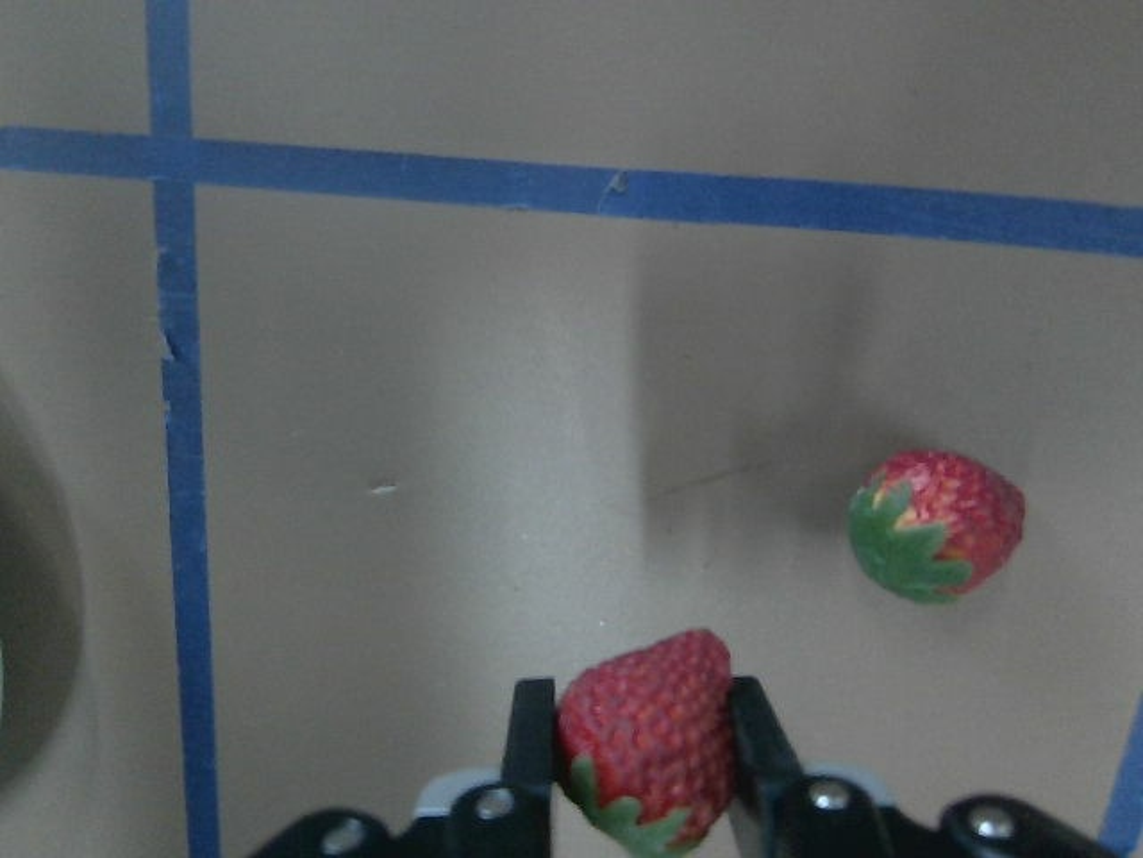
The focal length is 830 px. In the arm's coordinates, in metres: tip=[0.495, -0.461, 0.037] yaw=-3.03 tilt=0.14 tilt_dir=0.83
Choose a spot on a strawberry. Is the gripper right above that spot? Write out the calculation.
Strawberry: pixel (934, 517)
Going straight down, the gripper lands at: (637, 730)
Gap right in the picture: about 0.058 m
Gap up in the picture: about 0.039 m
Picture right, in the arm's axes = (cos(yaw), sin(yaw)) = (cos(-3.03), sin(-3.03)) = (-0.994, -0.111)
Picture up, in the arm's axes = (-sin(yaw), cos(yaw)) = (0.111, -0.994)
Move = gap right * picture right + gap up * picture up = 0.058 * (-0.994, -0.111) + 0.039 * (0.111, -0.994) = (-0.053, -0.045) m
Target = tip + move = (0.495, -0.461) + (-0.053, -0.045) = (0.442, -0.506) m
Distance to move = sqrt((-0.053)^2 + (-0.045)^2) = 0.070 m
Lined up (within 0.02 m)? 0.070 >= 0.02, so no
